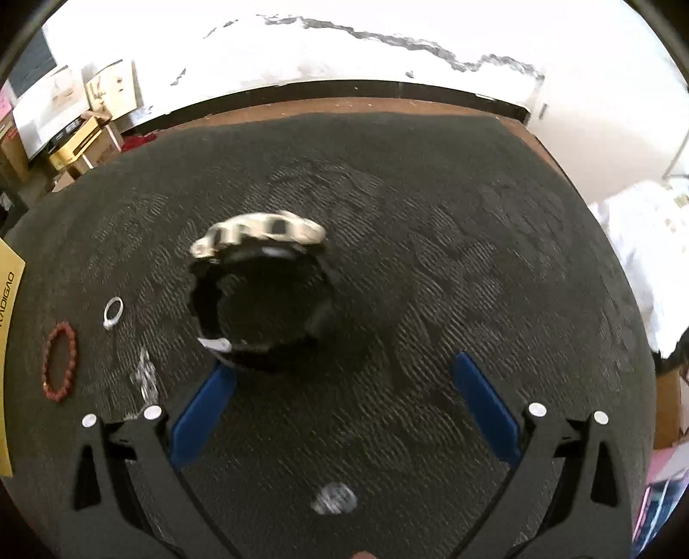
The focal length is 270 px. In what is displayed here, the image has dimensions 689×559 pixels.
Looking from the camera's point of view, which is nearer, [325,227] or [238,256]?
[238,256]

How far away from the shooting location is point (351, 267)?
135 mm

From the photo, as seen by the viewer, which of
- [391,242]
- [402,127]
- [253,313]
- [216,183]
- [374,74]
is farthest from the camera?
[374,74]

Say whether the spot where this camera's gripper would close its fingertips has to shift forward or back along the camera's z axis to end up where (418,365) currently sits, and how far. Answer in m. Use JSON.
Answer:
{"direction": "back", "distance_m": 0.018}

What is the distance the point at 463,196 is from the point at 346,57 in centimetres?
128.4

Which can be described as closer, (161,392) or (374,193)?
(161,392)

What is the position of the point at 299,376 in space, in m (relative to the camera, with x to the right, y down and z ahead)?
(-0.020, 0.041, 0.109)

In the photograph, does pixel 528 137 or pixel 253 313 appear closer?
pixel 253 313

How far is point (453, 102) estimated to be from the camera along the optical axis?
1.108 meters

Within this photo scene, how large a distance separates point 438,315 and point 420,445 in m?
0.062

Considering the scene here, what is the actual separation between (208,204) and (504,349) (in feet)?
0.658

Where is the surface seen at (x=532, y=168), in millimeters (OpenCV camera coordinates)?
(177, -108, 188)

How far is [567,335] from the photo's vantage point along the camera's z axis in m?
0.113

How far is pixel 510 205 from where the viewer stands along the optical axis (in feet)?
0.525

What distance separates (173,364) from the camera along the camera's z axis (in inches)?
4.27

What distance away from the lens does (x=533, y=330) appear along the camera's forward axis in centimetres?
11.6

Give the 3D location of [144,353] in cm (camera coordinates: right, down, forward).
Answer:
(-11.1, 3.9, 11.0)

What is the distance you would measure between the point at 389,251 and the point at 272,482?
128 millimetres

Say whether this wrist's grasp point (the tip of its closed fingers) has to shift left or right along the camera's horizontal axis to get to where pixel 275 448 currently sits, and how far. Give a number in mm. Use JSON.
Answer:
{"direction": "left", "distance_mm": 31}

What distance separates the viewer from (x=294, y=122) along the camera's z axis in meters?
0.208

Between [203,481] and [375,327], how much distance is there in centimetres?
11.3

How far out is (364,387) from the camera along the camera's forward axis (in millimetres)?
107

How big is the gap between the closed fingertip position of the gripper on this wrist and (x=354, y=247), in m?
0.056

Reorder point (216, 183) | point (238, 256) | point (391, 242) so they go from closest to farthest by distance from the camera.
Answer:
point (238, 256)
point (391, 242)
point (216, 183)

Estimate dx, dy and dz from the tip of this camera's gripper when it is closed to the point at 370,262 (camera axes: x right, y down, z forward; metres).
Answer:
(0.012, -0.046, 0.007)

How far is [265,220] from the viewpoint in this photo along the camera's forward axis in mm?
86

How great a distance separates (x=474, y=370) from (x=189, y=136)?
31.3cm
